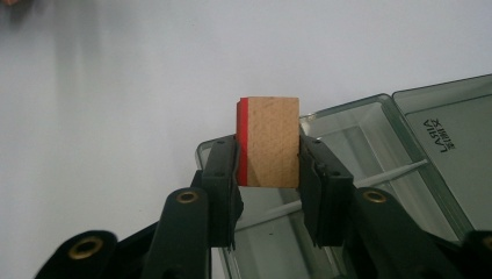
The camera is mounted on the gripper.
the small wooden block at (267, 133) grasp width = 2.0 cm
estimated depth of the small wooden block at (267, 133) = 8.4 cm
